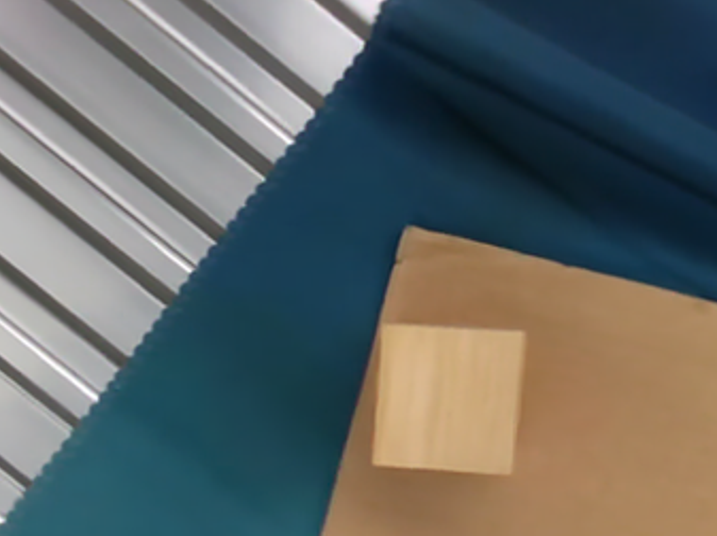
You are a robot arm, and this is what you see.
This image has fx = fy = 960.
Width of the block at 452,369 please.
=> 6.0 centimeters.
